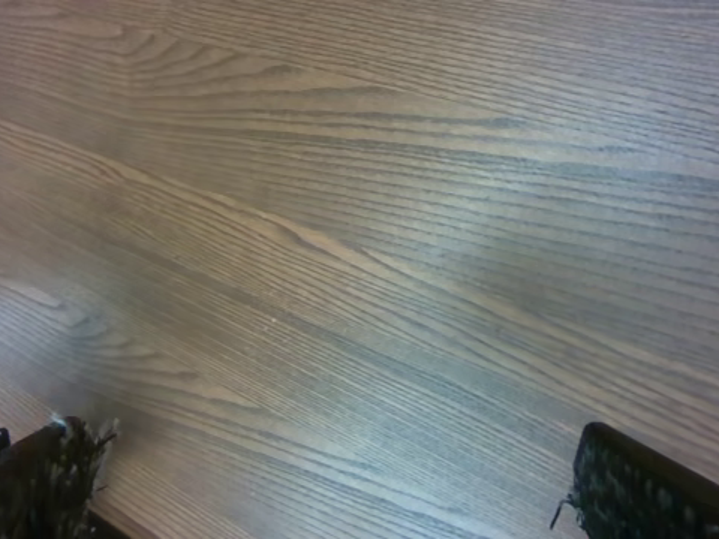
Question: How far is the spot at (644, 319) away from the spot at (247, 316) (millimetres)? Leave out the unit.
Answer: 297

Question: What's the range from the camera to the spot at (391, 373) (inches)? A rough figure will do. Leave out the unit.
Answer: 15

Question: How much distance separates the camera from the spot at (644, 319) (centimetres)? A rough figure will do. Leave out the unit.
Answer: 32

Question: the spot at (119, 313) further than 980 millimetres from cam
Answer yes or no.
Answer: no

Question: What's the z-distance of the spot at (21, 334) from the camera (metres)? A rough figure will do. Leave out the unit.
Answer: 0.52

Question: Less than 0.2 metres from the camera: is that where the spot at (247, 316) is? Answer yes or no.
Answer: no

